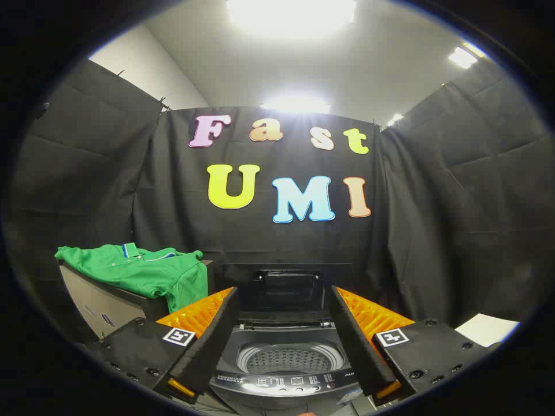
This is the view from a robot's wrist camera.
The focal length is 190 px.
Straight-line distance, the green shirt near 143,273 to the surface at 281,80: 292.3 cm.
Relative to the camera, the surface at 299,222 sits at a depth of 107.1 cm.
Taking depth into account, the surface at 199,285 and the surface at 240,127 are 124.6 cm apart.
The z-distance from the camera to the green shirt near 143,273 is 24.7 cm.
